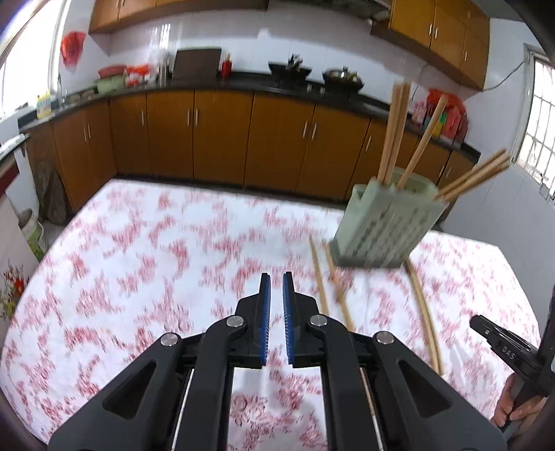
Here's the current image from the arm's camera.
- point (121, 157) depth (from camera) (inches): 53.2
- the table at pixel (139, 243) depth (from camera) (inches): 10.6
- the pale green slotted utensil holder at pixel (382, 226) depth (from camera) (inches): 9.9
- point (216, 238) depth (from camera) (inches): 12.1
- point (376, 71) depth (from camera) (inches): 54.0
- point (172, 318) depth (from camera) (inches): 8.0
